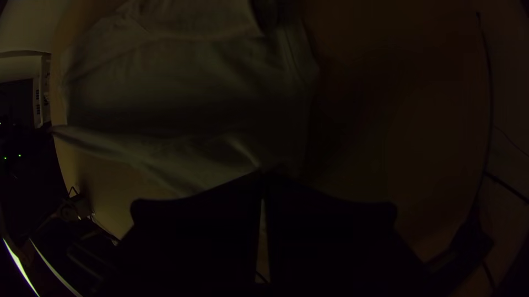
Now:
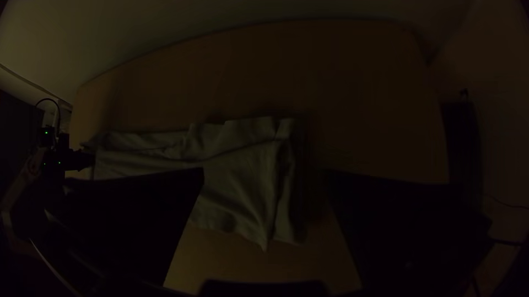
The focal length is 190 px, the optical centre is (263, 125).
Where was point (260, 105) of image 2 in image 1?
out of view
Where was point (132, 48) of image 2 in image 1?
out of view
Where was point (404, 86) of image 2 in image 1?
out of view
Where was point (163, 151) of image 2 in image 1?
[124, 17]
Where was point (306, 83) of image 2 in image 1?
out of view
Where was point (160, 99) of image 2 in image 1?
out of view
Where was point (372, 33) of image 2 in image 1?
out of view
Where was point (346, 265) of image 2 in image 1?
[381, 138]
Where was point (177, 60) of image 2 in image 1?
out of view
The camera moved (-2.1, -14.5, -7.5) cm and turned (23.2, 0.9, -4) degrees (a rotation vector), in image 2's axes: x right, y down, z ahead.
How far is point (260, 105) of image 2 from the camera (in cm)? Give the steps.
Match in image 1: out of view, so can't triangulate
Depth by eye ≈ 32.5 cm
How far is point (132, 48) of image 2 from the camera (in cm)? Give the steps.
Match in image 1: out of view, so can't triangulate
Depth by eye ≈ 43.0 cm
